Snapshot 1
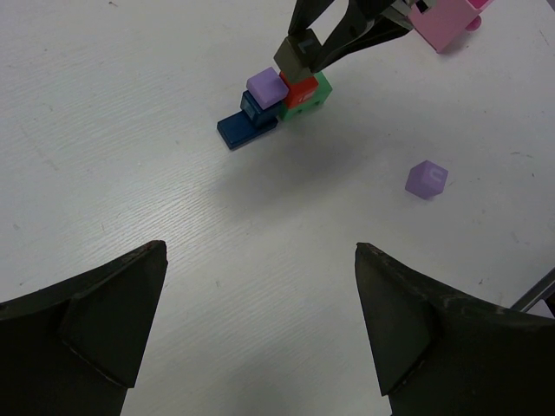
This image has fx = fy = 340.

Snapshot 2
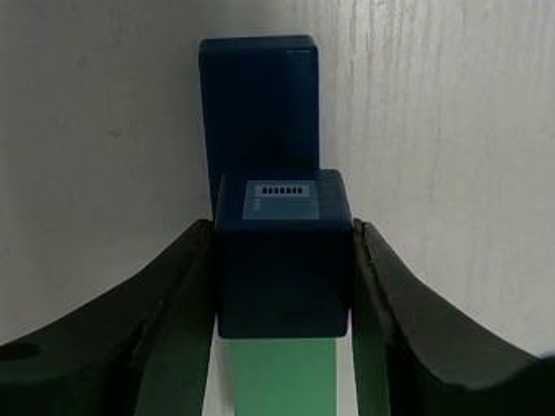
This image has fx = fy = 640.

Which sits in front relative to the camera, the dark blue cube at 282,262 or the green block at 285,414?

The dark blue cube.

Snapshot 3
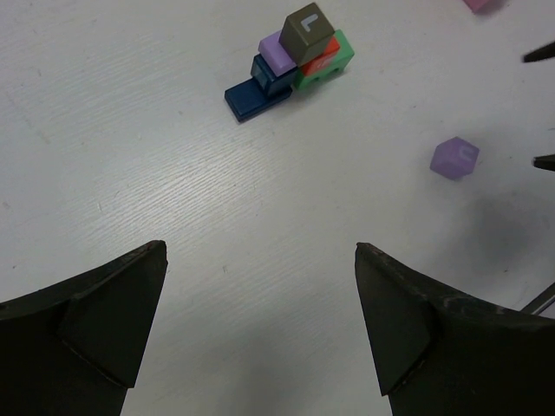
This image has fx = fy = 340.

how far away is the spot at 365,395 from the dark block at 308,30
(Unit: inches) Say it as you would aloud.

Thirteen inches.

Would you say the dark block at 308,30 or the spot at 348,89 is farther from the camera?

The spot at 348,89.

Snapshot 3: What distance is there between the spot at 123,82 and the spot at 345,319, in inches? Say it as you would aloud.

Twelve inches.

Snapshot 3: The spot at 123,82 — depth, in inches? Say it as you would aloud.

Twelve inches.

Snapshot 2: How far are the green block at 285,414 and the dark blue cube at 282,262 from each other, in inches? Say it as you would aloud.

Three inches.

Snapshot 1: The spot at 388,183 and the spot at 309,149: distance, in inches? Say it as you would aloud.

Four inches.

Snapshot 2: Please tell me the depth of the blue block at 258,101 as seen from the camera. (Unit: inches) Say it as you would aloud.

Six inches.

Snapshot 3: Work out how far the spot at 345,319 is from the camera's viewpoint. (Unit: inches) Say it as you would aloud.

Thirteen inches.

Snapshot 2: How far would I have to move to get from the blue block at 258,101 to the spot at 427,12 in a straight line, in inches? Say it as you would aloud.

Two inches.

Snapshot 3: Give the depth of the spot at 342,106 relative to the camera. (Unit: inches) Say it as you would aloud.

Fourteen inches.

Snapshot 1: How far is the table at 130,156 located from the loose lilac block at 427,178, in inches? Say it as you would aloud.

Twelve inches.

